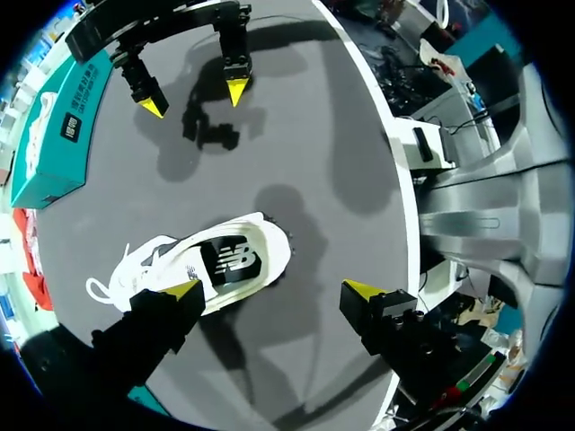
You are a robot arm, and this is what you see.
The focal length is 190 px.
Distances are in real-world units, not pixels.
Operator: Any idea how far the point at column 429, row 145 is from the point at column 321, row 331?
Robot: 80.4cm
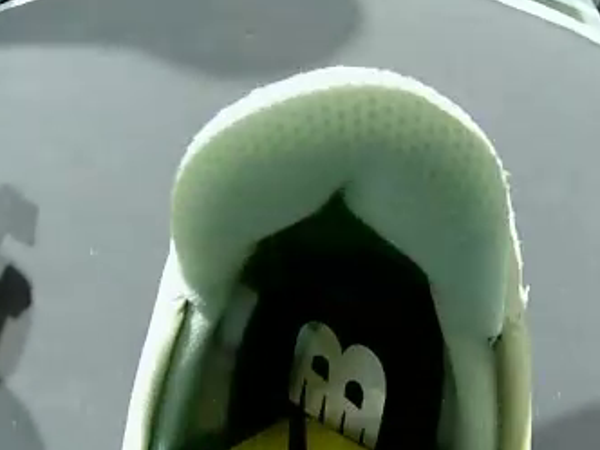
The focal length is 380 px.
Operator: Any idea how far the point at column 510, row 20 is from the point at column 595, row 96?
Robot: 8.2cm
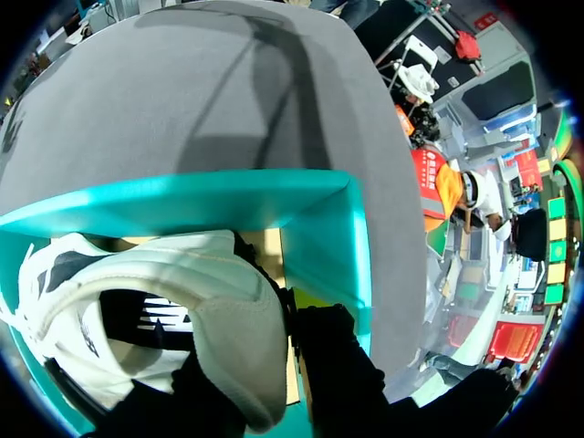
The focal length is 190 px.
Operator: Any idea how far the point at column 394, row 241 is from the point at column 361, row 326?
Robot: 23.0cm
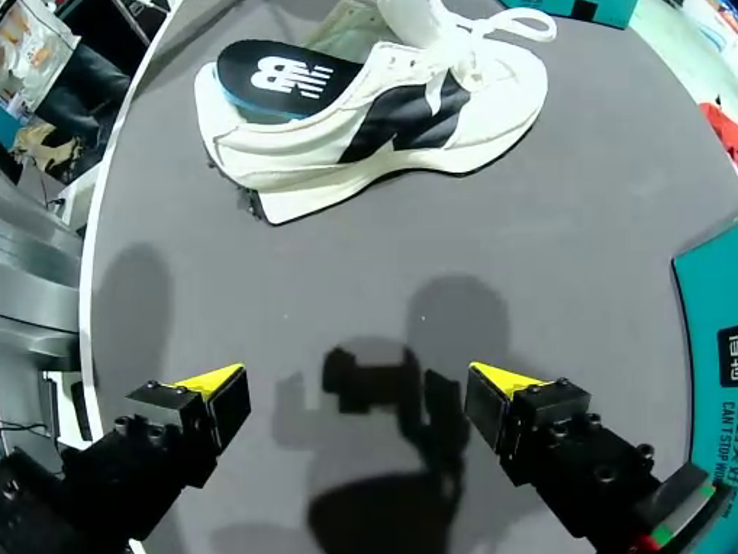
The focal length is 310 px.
Operator: Any idea how far the point at column 424, row 383 is from the point at column 338, row 402?
Robot: 6.0cm
